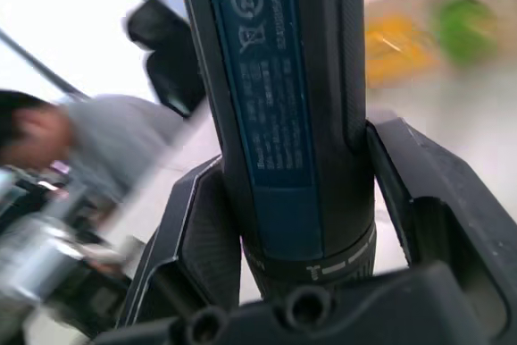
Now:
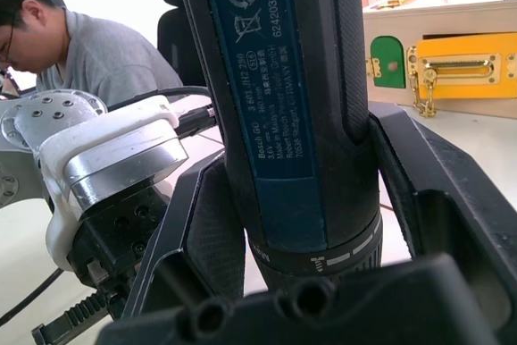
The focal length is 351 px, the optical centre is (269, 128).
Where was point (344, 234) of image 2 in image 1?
on the gripper
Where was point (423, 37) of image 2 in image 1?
hidden
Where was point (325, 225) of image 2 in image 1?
on the gripper
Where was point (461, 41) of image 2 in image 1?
hidden
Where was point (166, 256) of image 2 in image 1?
on the gripper
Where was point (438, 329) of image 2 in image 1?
on the gripper
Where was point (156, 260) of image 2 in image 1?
on the gripper
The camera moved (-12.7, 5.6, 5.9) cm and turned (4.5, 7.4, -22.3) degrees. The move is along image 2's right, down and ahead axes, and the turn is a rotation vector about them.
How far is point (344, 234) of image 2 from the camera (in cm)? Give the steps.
Same point in image 1: it moves with the camera, so can't triangulate
Estimated depth ≈ 7.9 cm
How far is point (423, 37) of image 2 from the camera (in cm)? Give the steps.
Same point in image 1: hidden, so can't triangulate
Estimated depth ≈ 38.3 cm
